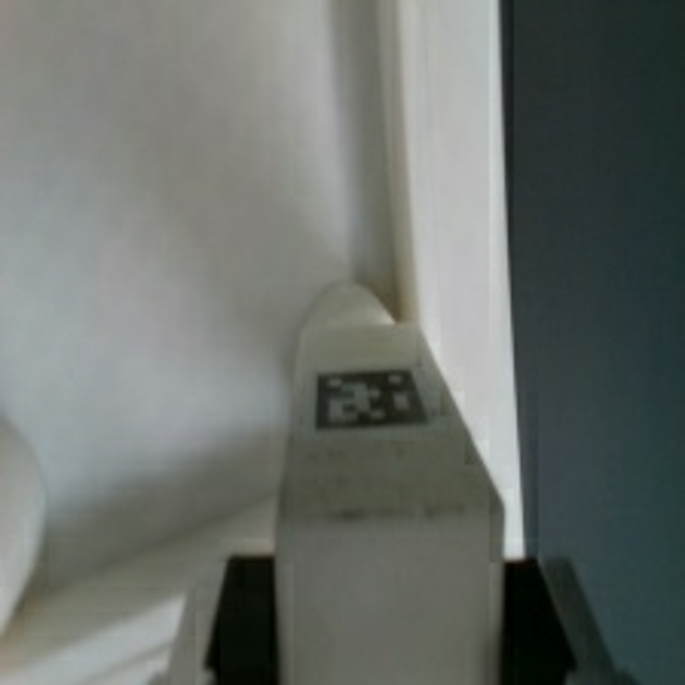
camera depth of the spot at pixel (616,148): 17 centimetres
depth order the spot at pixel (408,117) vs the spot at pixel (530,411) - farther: the spot at pixel (530,411)
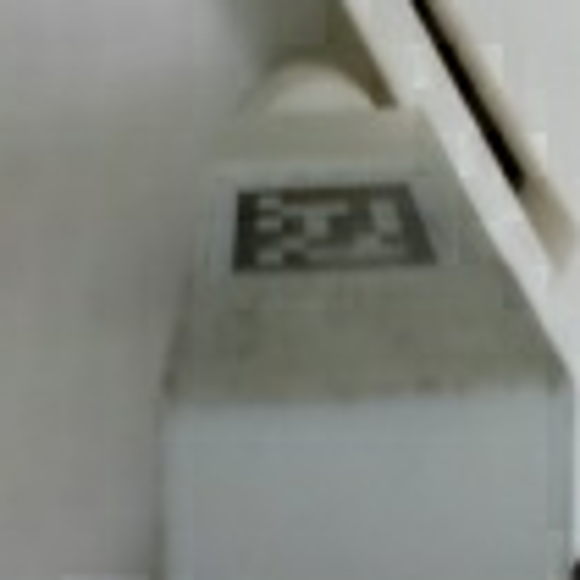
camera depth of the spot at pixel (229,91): 15 centimetres
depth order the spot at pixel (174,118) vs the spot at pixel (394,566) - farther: the spot at pixel (174,118)
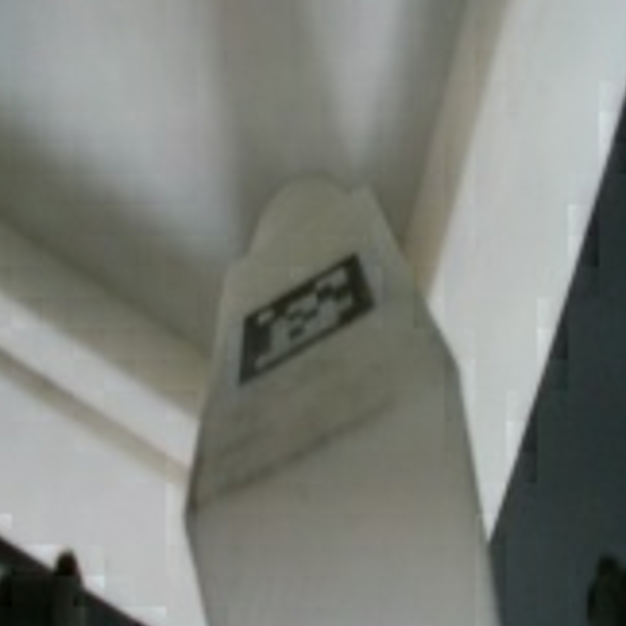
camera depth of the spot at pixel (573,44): 12 centimetres
